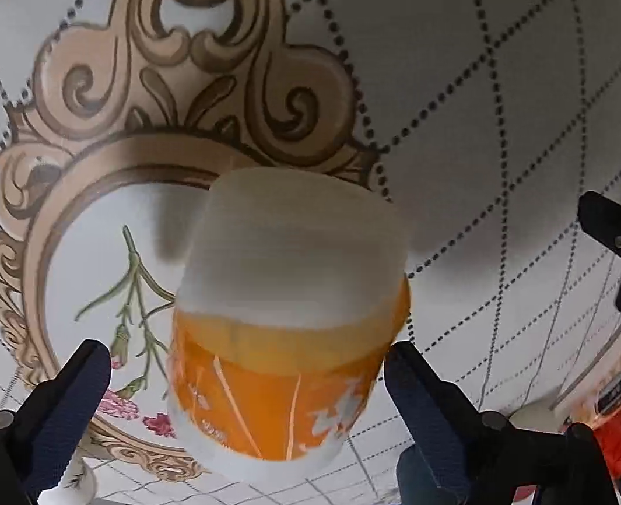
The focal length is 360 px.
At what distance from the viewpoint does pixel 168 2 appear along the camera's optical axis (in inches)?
3.80

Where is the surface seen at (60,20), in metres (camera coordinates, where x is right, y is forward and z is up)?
(-0.090, 0.091, 0.090)

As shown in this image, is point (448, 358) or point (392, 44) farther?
point (448, 358)

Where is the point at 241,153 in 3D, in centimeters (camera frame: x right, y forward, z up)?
(-2.6, 13.6, 3.9)

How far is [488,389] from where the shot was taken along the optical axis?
10.83 inches

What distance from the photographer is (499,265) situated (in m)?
0.187

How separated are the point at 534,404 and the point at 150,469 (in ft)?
1.427

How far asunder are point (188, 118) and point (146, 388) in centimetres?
18.7

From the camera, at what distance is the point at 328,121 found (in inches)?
5.20

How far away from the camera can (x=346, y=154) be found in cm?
14.1

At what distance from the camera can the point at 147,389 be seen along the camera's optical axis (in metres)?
0.220

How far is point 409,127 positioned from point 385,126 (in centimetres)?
1.0

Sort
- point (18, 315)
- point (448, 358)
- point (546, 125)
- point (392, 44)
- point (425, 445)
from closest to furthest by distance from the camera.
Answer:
point (425, 445) → point (392, 44) → point (546, 125) → point (18, 315) → point (448, 358)

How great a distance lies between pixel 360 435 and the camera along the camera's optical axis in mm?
289

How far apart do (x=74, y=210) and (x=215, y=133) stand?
0.261 ft

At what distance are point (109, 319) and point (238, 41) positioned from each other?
0.162m

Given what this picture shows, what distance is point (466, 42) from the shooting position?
117 millimetres

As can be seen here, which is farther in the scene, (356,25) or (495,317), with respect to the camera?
(495,317)

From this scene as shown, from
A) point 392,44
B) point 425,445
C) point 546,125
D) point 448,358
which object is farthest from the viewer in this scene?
point 448,358

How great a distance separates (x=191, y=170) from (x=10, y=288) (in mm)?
144

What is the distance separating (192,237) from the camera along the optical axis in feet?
0.518

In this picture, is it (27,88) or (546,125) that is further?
(546,125)

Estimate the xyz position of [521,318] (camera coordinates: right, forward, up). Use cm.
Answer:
(15.2, 22.2, -4.6)
